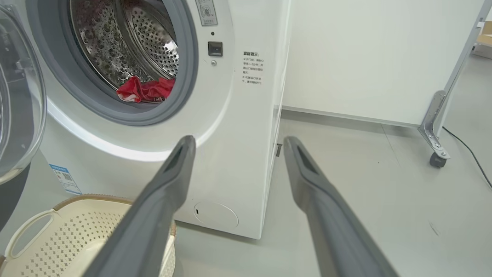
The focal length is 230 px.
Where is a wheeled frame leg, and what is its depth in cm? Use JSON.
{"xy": [439, 156], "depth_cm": 74.7}
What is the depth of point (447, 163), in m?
0.787
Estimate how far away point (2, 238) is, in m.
0.538
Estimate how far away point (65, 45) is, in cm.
43.8
